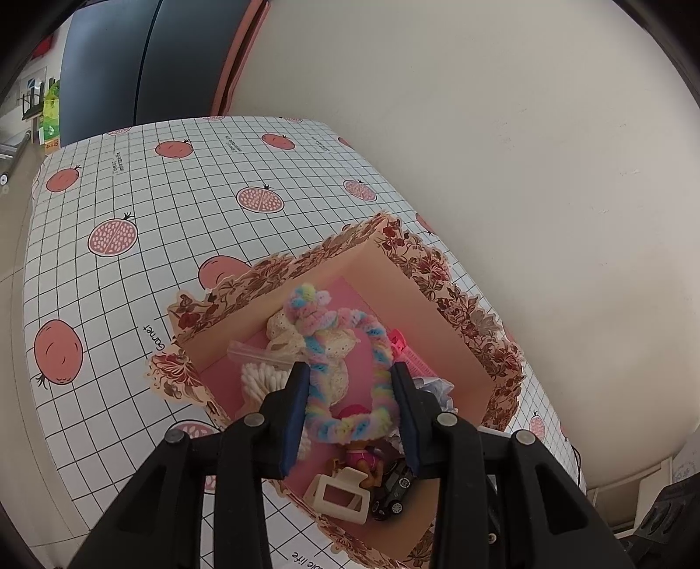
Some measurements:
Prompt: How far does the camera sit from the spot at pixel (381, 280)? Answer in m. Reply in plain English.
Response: As far as I can tell, the spot at pixel (381, 280) is 0.31 metres from the camera.

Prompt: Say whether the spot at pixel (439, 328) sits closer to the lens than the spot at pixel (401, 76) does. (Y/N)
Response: Y

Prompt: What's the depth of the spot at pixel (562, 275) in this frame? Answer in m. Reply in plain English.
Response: Seen from the camera, the spot at pixel (562, 275) lies at a depth of 0.42 metres.

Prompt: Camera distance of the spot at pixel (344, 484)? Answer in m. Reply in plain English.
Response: The spot at pixel (344, 484) sits 0.19 metres from the camera.

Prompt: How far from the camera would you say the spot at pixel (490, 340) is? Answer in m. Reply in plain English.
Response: In camera coordinates, the spot at pixel (490, 340) has a depth of 0.26 metres.

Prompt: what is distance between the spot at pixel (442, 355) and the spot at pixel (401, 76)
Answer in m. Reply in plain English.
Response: From the spot at pixel (442, 355) to the spot at pixel (401, 76) it is 0.66 metres.

